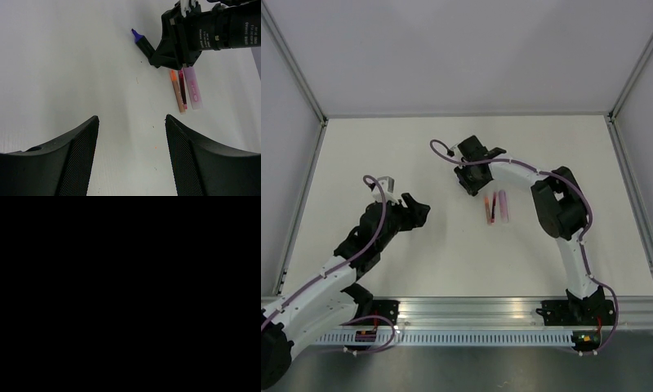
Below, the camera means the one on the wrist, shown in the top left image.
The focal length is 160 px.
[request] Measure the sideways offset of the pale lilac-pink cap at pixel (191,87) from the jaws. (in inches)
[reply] 5.7 right
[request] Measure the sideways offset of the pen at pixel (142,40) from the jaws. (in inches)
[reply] 0.9 right
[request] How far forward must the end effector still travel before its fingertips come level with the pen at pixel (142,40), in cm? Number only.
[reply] 22.7
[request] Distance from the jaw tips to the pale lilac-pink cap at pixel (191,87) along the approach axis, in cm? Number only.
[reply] 18.7
